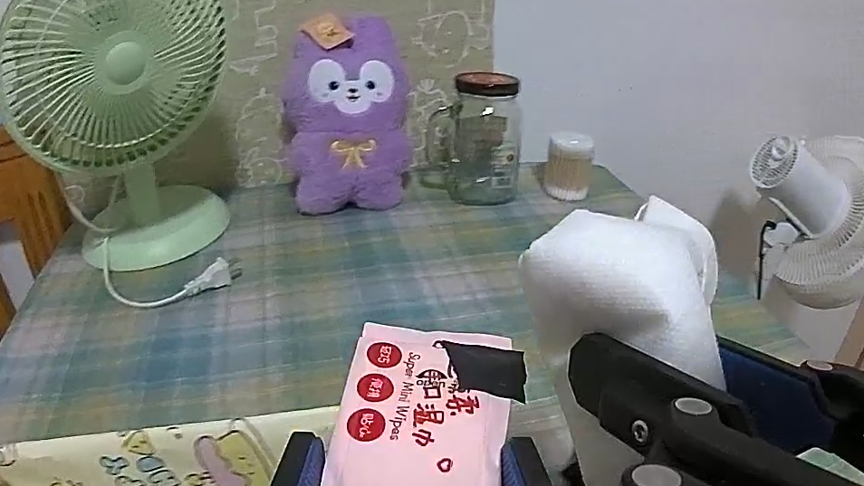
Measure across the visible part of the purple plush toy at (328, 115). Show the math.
Physical size ≈ 13.5 cm
Edge pixels: (283, 118), (406, 111)
Apparent size = √((406 − 283)² + (118 − 111)²) = 123 px
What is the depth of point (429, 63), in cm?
63.5
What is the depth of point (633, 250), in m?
0.12
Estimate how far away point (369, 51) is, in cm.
56.5
